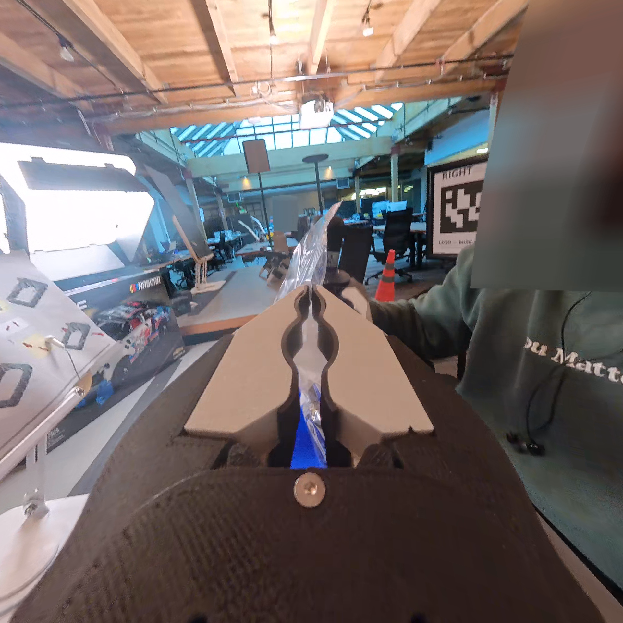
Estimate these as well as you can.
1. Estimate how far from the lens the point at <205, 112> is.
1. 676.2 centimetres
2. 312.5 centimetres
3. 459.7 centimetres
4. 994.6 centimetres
3.
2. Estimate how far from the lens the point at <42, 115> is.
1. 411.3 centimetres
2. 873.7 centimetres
1.
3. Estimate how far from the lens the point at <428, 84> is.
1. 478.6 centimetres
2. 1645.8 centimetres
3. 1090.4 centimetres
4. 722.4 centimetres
1.
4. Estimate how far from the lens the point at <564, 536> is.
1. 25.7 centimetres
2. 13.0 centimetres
1.
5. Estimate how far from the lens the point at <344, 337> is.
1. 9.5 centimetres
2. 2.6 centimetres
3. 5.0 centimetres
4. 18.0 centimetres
1.
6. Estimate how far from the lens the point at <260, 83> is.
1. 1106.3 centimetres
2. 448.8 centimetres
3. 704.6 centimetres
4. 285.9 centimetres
2.
